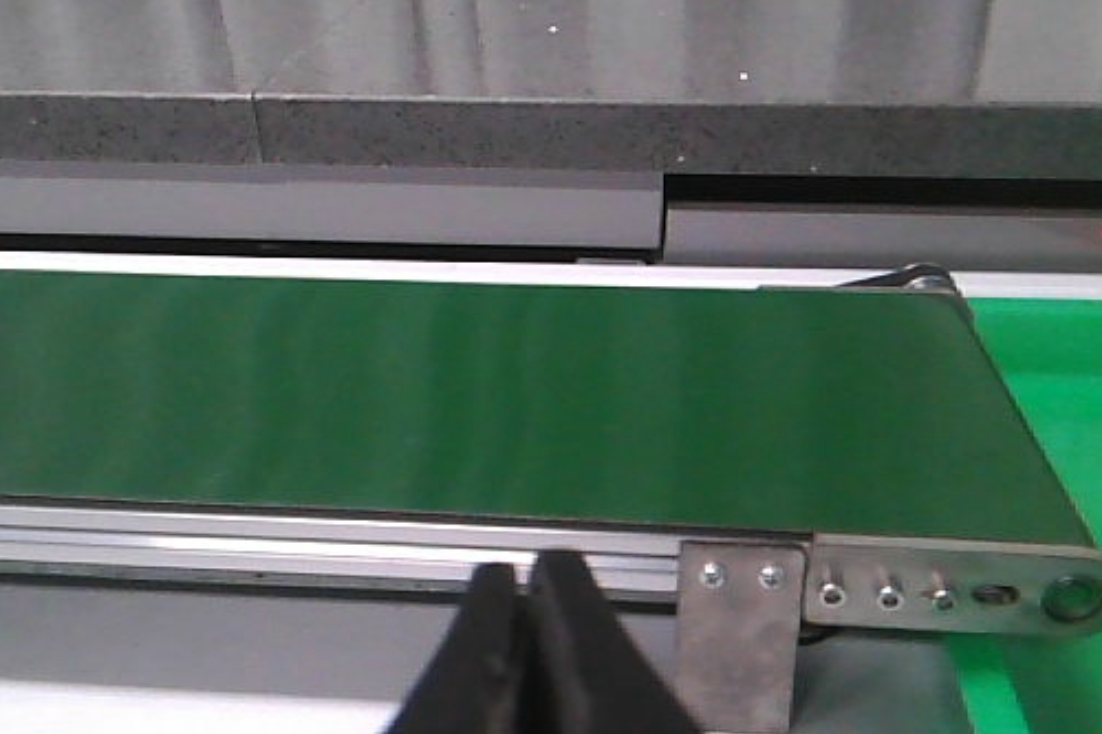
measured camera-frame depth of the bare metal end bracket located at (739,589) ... 30.0 cm
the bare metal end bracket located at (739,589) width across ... 3.3 cm
